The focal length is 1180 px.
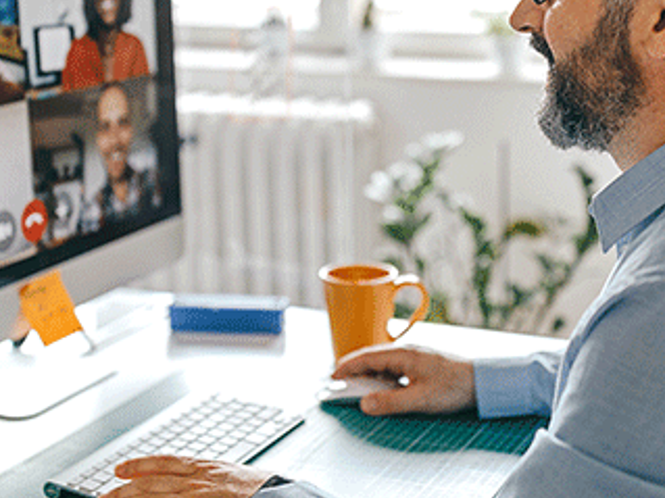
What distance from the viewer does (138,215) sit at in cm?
154

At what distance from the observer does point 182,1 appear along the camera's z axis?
337 cm

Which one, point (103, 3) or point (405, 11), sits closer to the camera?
point (103, 3)

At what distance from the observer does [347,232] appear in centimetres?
306

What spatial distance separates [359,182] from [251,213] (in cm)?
31

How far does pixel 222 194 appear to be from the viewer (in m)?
3.14

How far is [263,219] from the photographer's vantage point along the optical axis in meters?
3.08

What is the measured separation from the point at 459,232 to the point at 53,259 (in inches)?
68.4

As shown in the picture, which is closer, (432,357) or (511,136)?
(432,357)

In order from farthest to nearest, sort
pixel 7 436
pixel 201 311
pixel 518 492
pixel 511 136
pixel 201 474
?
pixel 511 136
pixel 201 311
pixel 7 436
pixel 201 474
pixel 518 492

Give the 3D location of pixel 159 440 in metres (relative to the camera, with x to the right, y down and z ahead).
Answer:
(-0.17, 0.19, 1.19)

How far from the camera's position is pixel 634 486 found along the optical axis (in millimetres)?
771

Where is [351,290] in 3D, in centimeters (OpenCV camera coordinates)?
(2, 5, 138)

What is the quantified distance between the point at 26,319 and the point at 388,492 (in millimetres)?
506

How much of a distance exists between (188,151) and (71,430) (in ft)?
6.37

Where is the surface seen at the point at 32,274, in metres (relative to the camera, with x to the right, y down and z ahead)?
(-0.35, 0.03, 1.36)

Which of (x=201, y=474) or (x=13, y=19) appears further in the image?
(x=13, y=19)

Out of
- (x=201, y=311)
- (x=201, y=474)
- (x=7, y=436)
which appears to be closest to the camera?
(x=201, y=474)

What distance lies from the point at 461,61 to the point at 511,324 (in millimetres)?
729

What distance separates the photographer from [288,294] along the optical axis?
3.14 metres

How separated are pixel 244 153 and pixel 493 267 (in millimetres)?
704

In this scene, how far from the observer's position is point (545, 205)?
2.93 m

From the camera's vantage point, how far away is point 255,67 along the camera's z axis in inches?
123
